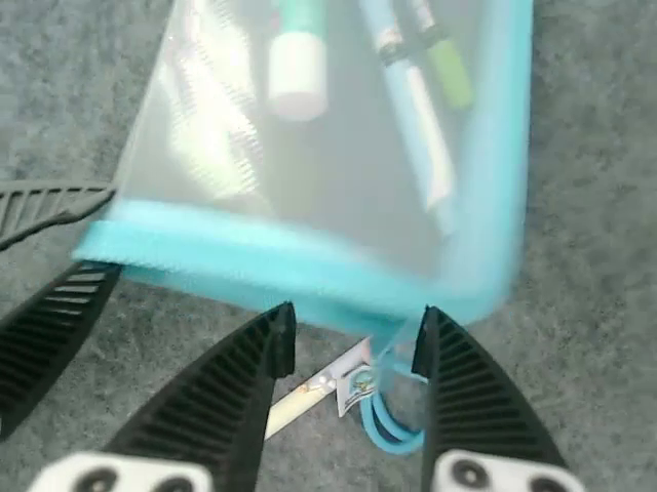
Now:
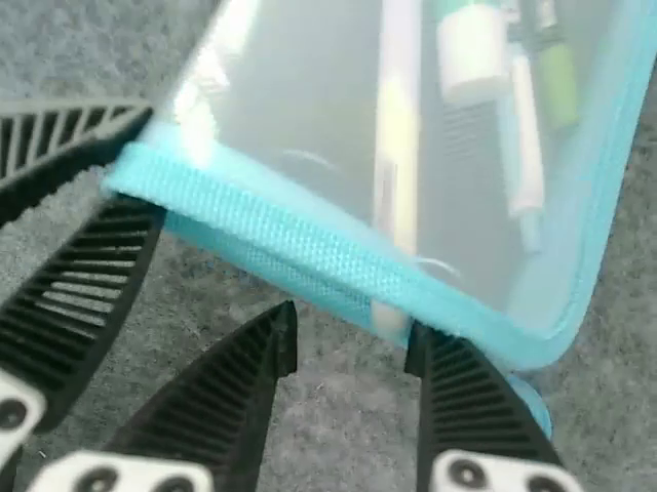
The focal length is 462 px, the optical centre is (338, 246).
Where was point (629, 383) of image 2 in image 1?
[526, 322]
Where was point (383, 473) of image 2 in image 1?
[309, 424]
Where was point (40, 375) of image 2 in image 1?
on the gripper
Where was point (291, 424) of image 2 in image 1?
hidden
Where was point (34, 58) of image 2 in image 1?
out of view
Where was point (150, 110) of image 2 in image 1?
moved
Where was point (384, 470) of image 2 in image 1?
[309, 422]
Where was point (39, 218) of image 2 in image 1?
out of view
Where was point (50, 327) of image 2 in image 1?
on the gripper
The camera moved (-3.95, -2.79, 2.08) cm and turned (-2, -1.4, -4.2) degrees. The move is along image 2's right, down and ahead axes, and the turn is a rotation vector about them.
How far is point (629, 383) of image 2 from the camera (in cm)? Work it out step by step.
Match in image 1: (526, 322)
Lens distortion: small
With the camera's turn undone = (526, 322) rotated by (2, 1.4, 4.2) degrees = (533, 320)
Disparity in x = 533 - 629 = -96 px
Pixels from centre = 533 - 338 = 195 px
Depth = (focal length * move right - pixels from centre * move ahead) / disparity = (462 * (-3.95) - 195 * 2.08) / (-96) = (-1824.9 - 405.6) / (-96) = -2230.5 / (-96) = 23.2 cm
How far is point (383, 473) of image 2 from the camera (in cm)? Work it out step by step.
Match in image 1: (309, 424)
Lens distortion: small
With the camera's turn undone = (309, 424) rotated by (2, 1.4, 4.2) degrees = (308, 403)
Disparity in x = 308 - 383 = -75 px
Pixels from centre = 308 - 338 = -30 px
Depth = (focal length * move right - pixels from centre * move ahead) / disparity = (462 * (-3.95) - (-30) * 2.08) / (-75) = (-1824.9 - (-62.4)) / (-75) = -1762.5 / (-75) = 23.5 cm
